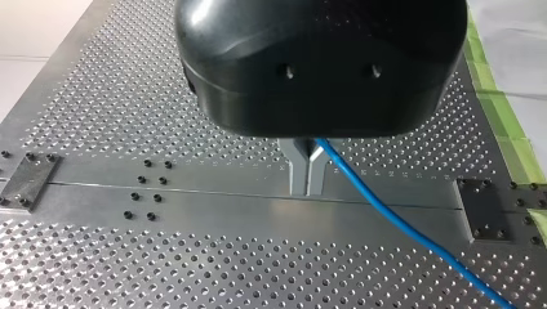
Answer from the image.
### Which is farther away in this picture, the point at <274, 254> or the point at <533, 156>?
point at <533, 156>

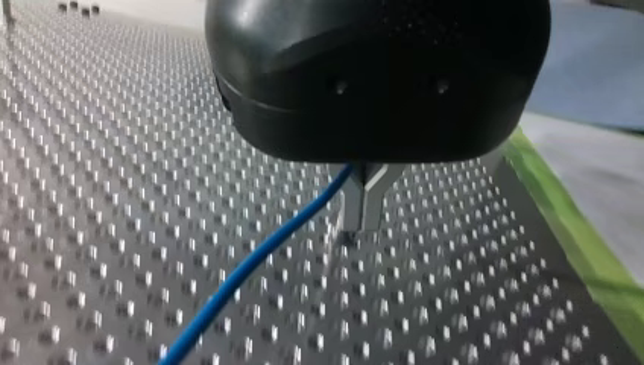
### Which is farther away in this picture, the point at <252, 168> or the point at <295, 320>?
point at <252, 168>

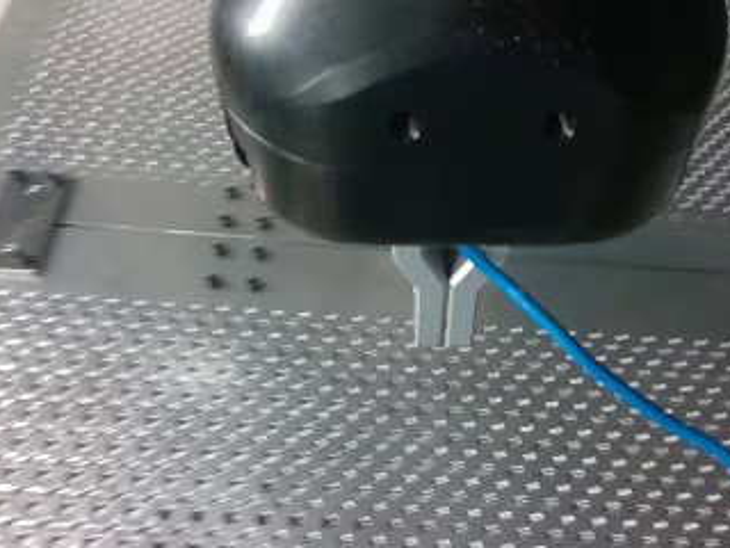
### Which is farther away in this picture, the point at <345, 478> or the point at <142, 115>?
point at <142, 115>

